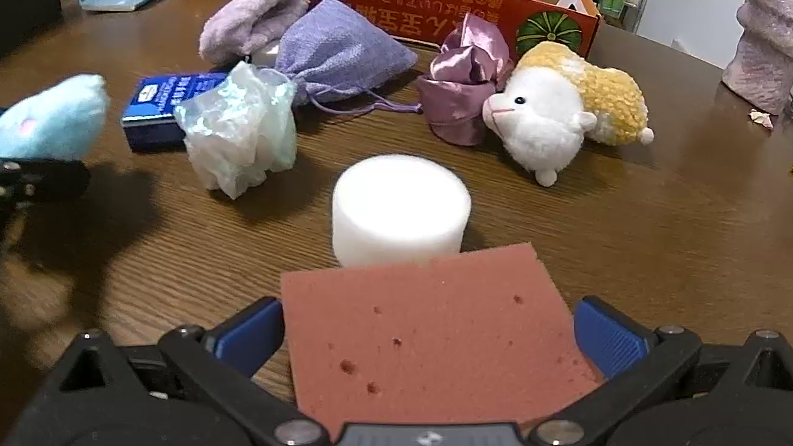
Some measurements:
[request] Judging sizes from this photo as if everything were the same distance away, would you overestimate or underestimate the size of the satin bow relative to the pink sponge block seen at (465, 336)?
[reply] Underestimate
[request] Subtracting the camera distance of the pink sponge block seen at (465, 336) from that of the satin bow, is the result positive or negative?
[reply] Positive
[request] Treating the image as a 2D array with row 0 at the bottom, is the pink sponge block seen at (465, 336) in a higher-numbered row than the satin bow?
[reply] No
